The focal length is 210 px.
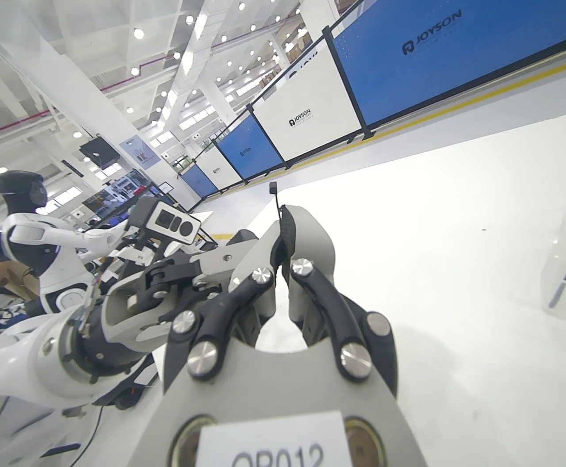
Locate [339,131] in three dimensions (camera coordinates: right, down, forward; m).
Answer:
(0.660, -1.100, 2.398)

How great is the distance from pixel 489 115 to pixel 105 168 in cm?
680.9

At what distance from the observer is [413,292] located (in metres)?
0.218

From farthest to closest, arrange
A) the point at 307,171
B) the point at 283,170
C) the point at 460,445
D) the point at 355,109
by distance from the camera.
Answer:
the point at 283,170 → the point at 307,171 → the point at 355,109 → the point at 460,445

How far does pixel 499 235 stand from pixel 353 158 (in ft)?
6.532

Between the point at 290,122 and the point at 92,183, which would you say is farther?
the point at 92,183

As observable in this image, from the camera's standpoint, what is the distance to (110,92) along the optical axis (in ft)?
16.593

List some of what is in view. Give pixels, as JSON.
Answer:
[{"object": "zip tie", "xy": [273, 188]}]

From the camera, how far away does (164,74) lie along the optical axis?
5.334m

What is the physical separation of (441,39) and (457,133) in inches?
30.59

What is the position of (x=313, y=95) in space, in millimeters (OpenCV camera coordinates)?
(319, -1443, 2247)

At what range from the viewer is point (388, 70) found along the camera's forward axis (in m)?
1.790

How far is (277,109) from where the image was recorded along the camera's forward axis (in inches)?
101.21

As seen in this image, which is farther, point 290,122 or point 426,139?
point 290,122

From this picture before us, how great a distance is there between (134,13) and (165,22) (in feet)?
1.979

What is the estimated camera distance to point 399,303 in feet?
0.713

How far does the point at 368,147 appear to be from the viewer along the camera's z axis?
2.026 m

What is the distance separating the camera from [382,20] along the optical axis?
1.594 m
